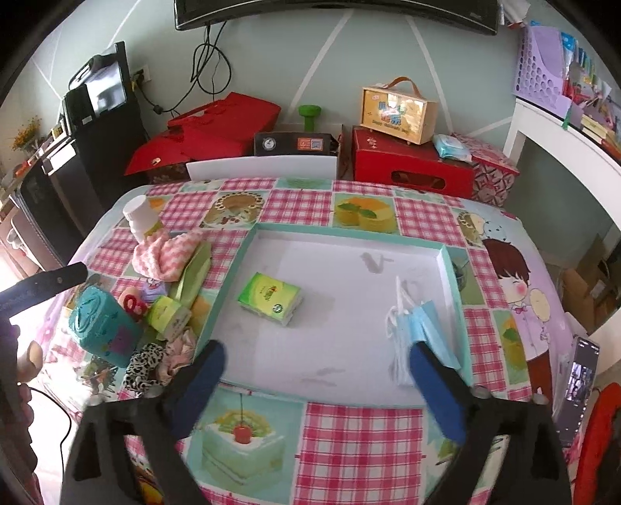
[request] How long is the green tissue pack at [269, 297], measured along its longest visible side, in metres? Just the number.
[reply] 0.067
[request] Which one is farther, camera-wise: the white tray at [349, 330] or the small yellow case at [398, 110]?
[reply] small yellow case
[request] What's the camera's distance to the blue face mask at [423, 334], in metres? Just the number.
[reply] 0.236
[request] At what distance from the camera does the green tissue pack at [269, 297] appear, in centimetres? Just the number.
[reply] 26.8
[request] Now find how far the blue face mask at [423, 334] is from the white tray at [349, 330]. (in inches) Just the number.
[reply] 3.3
